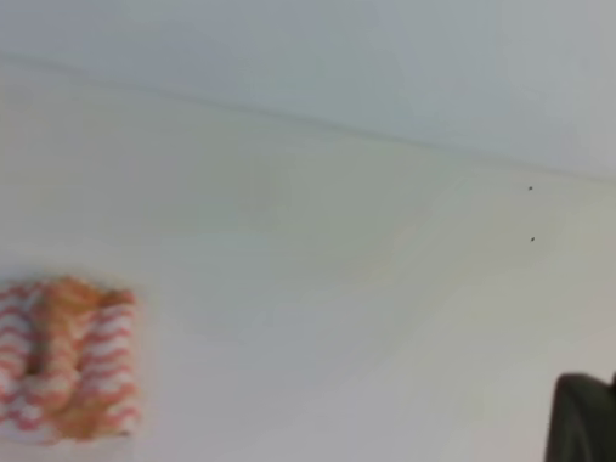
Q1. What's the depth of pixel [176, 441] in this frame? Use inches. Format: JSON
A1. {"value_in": 17.1}

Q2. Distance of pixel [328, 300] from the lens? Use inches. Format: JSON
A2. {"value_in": 20.5}

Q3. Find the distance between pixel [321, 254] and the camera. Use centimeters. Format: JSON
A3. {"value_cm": 54.3}

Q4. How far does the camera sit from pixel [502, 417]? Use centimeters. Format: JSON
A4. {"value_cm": 50.3}

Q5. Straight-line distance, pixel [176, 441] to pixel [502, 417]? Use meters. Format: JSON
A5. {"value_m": 0.220}

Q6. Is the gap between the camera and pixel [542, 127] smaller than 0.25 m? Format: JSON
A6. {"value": false}

